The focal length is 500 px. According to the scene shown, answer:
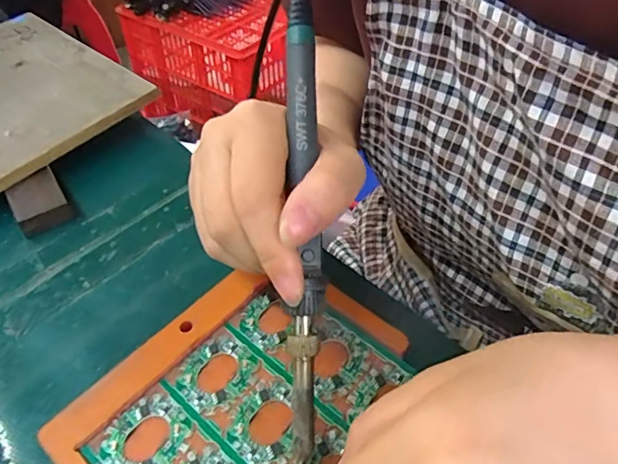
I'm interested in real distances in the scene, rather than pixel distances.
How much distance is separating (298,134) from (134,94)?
19.9 centimetres

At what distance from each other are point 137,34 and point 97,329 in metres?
1.249

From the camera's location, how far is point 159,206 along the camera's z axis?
1.054 feet

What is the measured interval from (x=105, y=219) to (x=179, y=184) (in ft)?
0.172

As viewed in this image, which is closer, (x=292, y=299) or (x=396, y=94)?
(x=292, y=299)

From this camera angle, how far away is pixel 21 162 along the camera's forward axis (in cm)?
31.1

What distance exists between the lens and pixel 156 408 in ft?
0.727

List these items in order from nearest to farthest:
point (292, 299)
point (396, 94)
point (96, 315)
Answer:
point (292, 299) → point (396, 94) → point (96, 315)

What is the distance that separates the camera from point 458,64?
210 millimetres

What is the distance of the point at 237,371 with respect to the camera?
233 millimetres

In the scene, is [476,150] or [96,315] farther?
[96,315]

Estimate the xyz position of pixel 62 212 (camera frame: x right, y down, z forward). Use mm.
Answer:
(-152, -12, 306)

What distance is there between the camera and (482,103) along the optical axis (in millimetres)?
204

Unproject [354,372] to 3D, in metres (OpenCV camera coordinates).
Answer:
(0.021, 0.064, 0.232)

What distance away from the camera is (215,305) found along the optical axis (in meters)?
0.253

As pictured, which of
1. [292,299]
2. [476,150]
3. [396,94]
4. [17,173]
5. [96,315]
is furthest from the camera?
[17,173]

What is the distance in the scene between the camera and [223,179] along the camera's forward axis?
0.200m

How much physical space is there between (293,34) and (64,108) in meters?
0.221

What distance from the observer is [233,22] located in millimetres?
1144

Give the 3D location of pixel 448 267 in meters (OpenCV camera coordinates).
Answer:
(0.081, 0.021, 0.294)

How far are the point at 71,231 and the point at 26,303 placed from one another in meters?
0.053

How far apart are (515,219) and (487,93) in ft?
0.177

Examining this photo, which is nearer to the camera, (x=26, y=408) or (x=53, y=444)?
(x=53, y=444)
